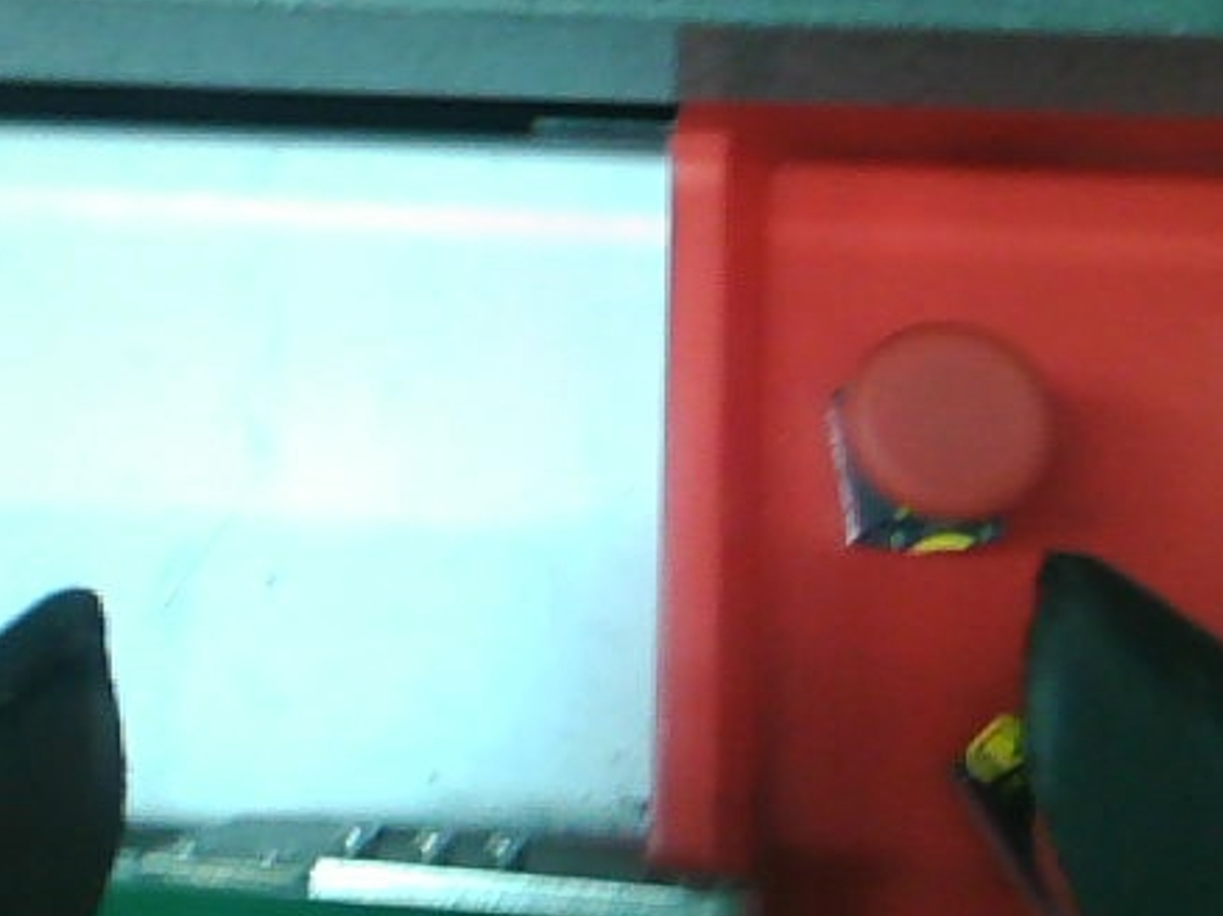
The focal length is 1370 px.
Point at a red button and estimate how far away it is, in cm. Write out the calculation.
Pixel: (947, 406)
Edge pixels: (841, 421), (1051, 421)
Size in pixels = 1051 − 841 = 210 px
True size ≈ 3.7 cm
Depth = focal length × true size ÷ size in pixels = 1370 × 3.7 ÷ 210 = 24.1 cm
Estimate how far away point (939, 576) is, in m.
0.314
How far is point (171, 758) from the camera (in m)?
0.319
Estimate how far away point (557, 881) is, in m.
0.242
